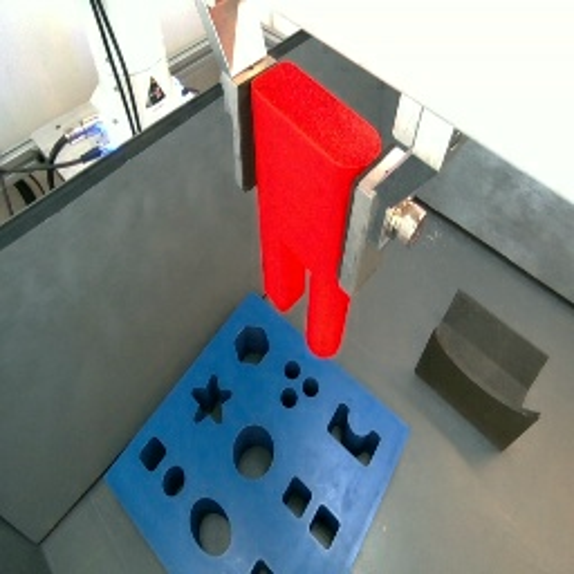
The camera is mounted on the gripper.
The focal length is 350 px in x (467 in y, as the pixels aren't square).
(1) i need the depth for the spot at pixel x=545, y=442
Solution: 0.416 meters
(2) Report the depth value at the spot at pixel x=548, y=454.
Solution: 0.410 meters
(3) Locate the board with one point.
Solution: x=191, y=483
